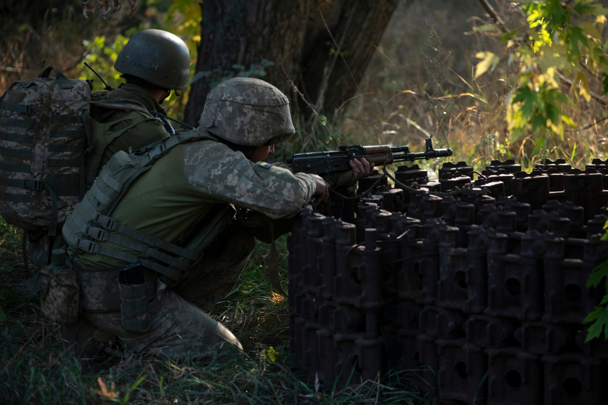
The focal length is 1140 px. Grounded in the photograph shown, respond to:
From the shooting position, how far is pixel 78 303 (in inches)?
276

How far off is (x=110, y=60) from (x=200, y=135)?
1961cm

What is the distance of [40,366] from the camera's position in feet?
21.9

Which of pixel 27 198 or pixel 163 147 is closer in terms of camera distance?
pixel 163 147

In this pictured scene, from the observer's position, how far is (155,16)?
34.7m

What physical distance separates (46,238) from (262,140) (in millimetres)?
2635

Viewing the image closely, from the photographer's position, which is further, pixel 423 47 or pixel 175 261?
pixel 423 47

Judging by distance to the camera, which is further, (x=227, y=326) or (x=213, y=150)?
(x=227, y=326)

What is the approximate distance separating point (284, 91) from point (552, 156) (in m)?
3.44

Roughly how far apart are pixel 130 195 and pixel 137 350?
107 cm

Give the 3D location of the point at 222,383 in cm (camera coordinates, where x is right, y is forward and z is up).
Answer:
(-46, 636, -101)

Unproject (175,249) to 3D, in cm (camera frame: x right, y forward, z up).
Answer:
(-80, 706, -29)

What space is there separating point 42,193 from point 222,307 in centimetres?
181

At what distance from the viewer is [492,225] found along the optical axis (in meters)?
6.11

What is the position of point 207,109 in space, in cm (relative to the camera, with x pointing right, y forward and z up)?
(-61, 720, 59)

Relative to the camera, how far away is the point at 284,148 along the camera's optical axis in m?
14.0

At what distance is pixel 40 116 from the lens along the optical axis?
812cm

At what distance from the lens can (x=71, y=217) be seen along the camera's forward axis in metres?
7.32

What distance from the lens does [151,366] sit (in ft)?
21.3

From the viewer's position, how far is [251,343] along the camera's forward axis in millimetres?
7977

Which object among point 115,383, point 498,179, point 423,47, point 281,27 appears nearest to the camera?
point 115,383

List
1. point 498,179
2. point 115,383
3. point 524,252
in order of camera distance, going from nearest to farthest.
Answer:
point 524,252
point 115,383
point 498,179

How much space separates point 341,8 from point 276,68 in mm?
1548
